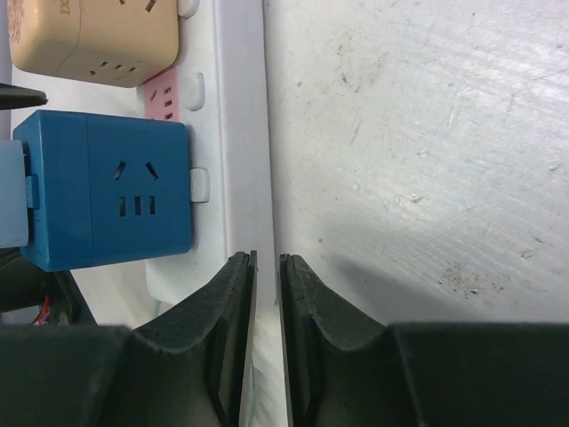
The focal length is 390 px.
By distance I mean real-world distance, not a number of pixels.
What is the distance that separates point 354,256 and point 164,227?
0.080m

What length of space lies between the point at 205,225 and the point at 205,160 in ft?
0.094

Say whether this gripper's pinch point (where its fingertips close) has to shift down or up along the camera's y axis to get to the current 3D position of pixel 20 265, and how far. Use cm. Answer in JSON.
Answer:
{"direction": "down", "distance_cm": 4.2}

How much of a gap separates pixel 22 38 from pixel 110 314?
26.1 centimetres

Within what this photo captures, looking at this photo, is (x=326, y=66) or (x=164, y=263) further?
(x=164, y=263)

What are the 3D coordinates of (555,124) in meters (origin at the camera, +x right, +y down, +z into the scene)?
(0.074, -0.024, 0.106)

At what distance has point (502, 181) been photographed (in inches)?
4.56

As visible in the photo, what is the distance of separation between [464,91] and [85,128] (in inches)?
5.22

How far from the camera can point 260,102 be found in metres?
0.172

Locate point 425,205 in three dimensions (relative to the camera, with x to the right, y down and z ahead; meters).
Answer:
(0.048, -0.003, 0.133)

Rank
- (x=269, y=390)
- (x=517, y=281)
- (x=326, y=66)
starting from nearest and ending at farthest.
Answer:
1. (x=517, y=281)
2. (x=326, y=66)
3. (x=269, y=390)

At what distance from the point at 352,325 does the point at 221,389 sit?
0.112ft

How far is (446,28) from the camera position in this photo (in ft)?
0.407

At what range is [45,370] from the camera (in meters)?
0.030

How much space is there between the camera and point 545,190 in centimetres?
10.8

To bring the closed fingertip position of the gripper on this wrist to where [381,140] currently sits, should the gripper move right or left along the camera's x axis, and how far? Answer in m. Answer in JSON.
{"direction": "right", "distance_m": 0.043}

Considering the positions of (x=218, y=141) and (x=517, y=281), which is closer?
(x=517, y=281)

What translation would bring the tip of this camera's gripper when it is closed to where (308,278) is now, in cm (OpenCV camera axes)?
(1.4, 0.1, -3.7)

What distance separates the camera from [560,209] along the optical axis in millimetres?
106

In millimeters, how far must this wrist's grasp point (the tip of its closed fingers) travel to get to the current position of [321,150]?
52

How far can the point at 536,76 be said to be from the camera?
108mm

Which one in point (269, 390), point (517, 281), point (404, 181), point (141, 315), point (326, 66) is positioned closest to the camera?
point (517, 281)

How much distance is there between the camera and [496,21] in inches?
4.49

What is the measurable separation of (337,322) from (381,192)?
0.075 m

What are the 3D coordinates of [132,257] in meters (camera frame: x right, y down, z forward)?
(-0.062, 0.018, 0.156)

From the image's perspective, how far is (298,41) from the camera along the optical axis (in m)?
0.168
